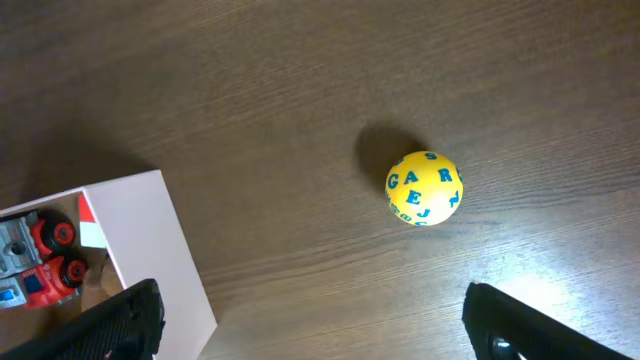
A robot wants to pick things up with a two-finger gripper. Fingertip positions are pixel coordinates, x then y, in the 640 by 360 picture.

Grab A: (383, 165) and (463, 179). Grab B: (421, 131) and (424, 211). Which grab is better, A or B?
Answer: A

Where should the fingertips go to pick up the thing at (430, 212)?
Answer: [[390, 224], [449, 146]]

